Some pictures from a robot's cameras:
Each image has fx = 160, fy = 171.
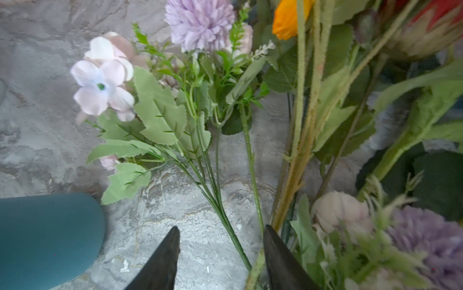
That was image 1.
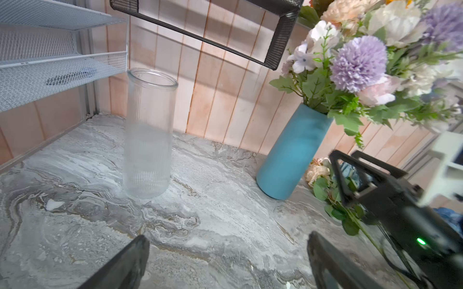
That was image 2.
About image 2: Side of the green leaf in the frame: right.
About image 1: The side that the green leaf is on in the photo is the left.
